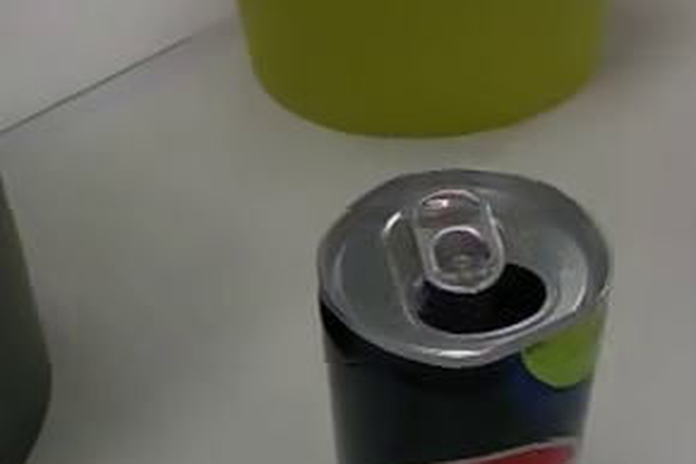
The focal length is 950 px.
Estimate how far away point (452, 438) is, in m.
0.17
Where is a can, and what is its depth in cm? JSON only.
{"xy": [459, 349], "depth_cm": 15.7}
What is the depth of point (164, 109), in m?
0.41
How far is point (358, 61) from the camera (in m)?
0.36
